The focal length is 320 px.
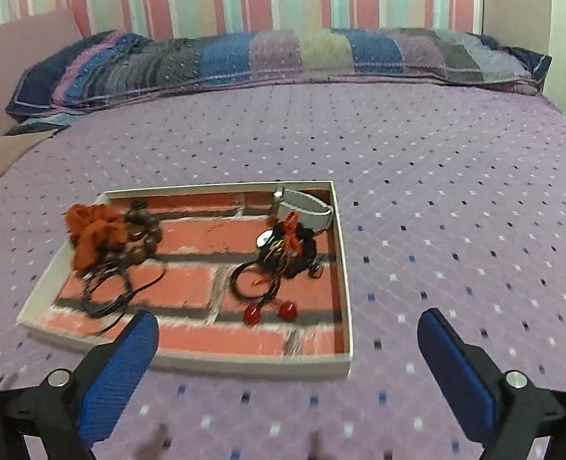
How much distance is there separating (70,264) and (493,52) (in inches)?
59.02

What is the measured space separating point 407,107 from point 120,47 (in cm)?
132.1

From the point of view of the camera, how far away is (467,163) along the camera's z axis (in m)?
0.471

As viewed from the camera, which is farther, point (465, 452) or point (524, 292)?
point (524, 292)

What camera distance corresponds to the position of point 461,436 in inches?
6.76

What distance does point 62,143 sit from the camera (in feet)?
2.410

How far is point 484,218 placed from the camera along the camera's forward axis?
0.360 m

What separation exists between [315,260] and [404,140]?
1.167 ft

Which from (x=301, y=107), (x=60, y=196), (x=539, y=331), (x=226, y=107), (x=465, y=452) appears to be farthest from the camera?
(x=226, y=107)

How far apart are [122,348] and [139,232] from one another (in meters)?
0.319

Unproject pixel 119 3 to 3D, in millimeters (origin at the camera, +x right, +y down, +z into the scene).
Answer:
(-908, -1243, 1240)

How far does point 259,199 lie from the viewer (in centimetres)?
41.0

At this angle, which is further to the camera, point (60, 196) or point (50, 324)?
point (60, 196)

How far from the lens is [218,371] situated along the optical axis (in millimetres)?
230

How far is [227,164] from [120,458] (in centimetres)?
44.0

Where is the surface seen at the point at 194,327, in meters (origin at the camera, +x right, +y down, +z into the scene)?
(-0.081, 0.090, 0.275)

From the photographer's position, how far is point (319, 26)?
1.332 m

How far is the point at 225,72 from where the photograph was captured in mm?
909

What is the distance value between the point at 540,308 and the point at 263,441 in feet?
0.973

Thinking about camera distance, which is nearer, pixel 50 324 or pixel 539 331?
pixel 539 331

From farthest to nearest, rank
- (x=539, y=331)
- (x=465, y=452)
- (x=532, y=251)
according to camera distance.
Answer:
(x=532, y=251) > (x=539, y=331) > (x=465, y=452)

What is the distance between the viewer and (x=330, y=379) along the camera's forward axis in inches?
9.01

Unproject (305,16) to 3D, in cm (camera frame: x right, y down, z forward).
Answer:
(10.9, -105.2, 130.2)
